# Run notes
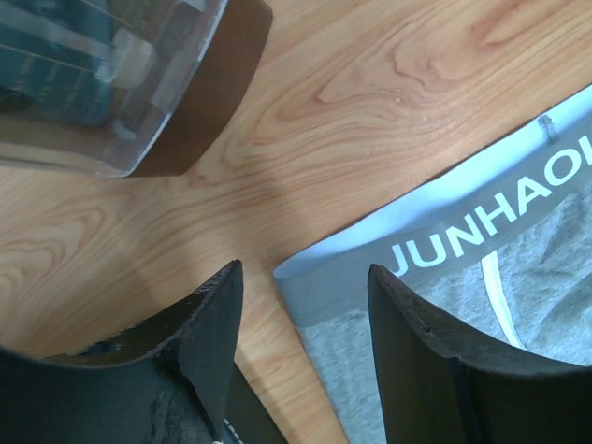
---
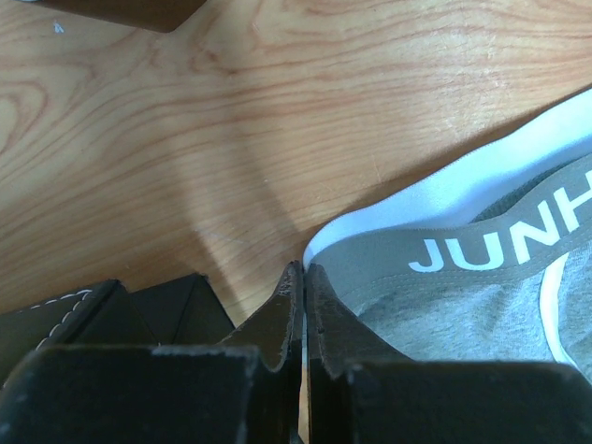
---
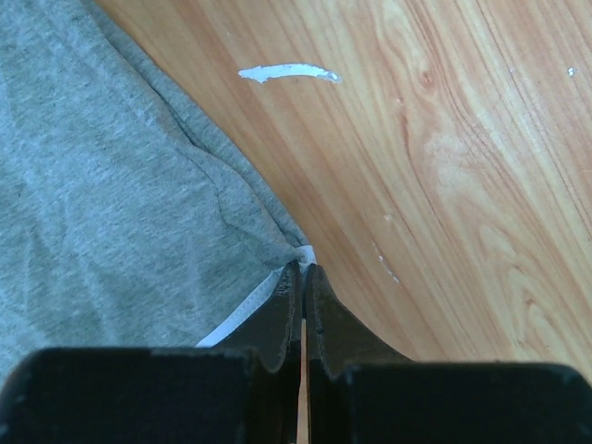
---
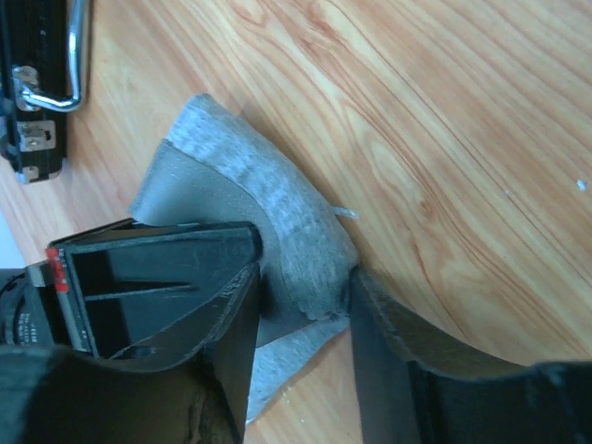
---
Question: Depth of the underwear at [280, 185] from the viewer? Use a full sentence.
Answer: The underwear at [280, 185] has a depth from the camera of 144 mm.

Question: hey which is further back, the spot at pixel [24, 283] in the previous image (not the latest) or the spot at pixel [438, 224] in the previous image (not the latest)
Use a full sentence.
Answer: Of the spot at pixel [24, 283] in the previous image (not the latest) and the spot at pixel [438, 224] in the previous image (not the latest), the camera is farther from the spot at pixel [24, 283] in the previous image (not the latest).

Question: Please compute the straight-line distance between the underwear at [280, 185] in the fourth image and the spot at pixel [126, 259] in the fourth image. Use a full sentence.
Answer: A straight line from the underwear at [280, 185] in the fourth image to the spot at pixel [126, 259] in the fourth image would be 73 mm long.

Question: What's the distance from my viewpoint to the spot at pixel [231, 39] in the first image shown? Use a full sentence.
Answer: The spot at pixel [231, 39] in the first image shown lies at roughly 148 mm from the camera.

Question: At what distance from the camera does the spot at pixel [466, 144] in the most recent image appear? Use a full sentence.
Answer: The scene depth at the spot at pixel [466, 144] in the most recent image is 109 mm.

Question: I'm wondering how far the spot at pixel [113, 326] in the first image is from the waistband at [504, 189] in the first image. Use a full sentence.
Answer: The waistband at [504, 189] in the first image and the spot at pixel [113, 326] in the first image are 227 mm apart.

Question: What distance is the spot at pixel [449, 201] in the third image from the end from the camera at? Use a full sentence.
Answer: The spot at pixel [449, 201] in the third image from the end has a depth from the camera of 148 mm.

